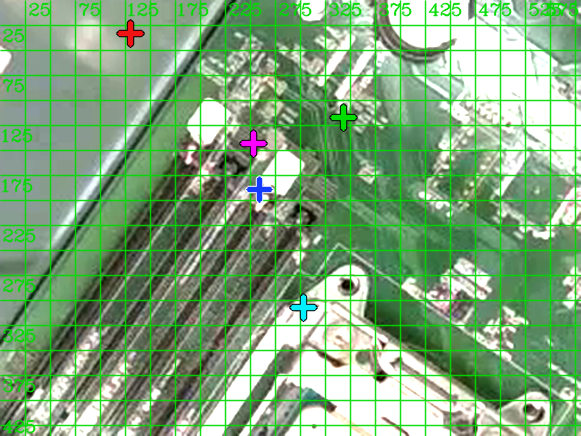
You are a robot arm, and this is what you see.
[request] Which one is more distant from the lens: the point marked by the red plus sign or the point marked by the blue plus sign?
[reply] The point marked by the blue plus sign.
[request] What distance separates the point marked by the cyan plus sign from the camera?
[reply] 21.3 cm.
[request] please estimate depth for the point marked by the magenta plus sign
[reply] 20.8 cm.
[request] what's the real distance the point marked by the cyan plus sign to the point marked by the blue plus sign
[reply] 3.1 cm.
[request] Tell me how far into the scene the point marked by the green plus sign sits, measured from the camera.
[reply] 21.7 cm.
